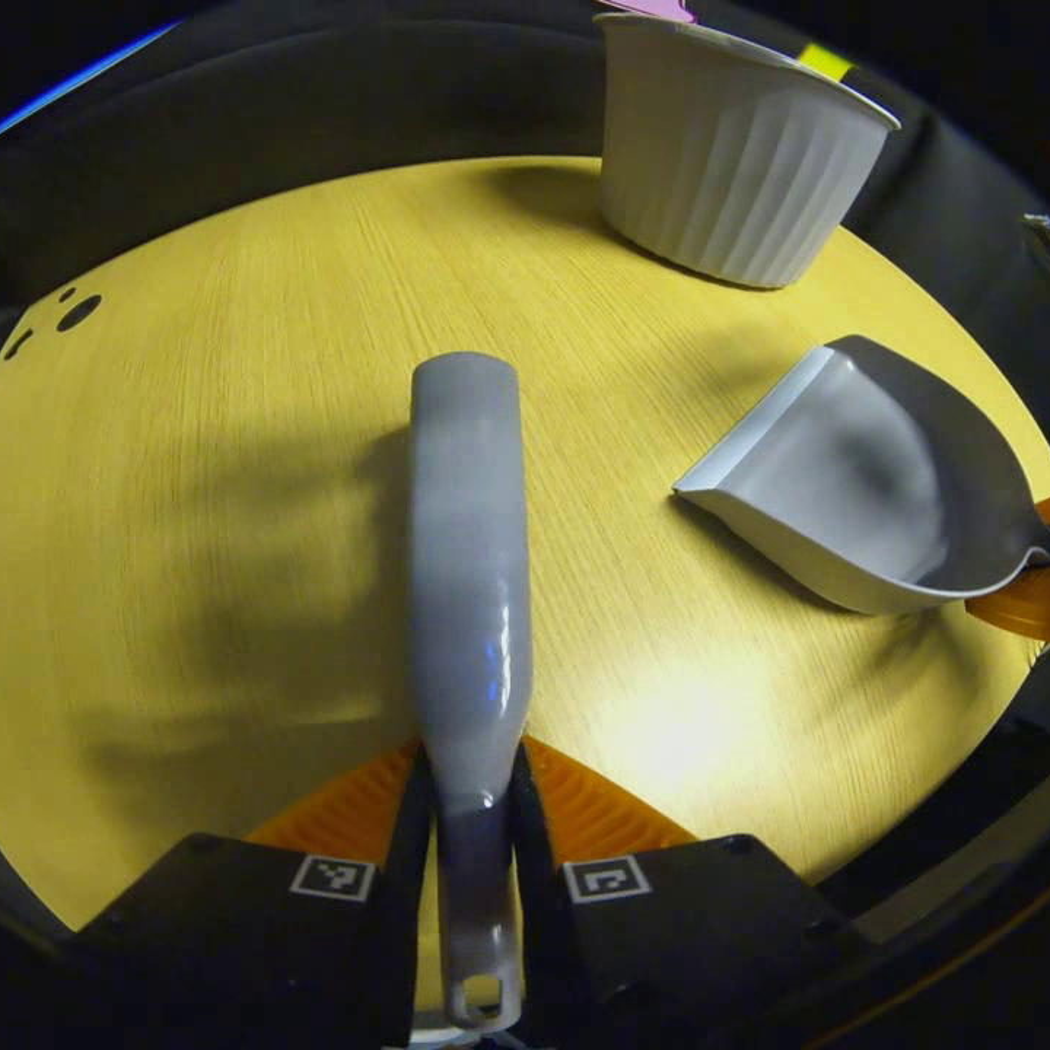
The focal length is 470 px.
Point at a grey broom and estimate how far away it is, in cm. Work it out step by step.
Position in the image: (468, 554)
Edge pixels: (413, 688), (530, 686)
Size in pixels = sqrt((530 - 413)^2 + (688 - 686)^2) = 117 px
Actual size ≈ 2.7 cm
Depth = focal length * actual size / size in pixels = 470 * 2.7 / 117 = 10.8 cm
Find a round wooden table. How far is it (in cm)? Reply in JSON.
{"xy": [197, 511], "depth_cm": 17.0}
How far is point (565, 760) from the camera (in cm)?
11.0
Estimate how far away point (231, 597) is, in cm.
15.8
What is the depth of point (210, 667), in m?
0.15
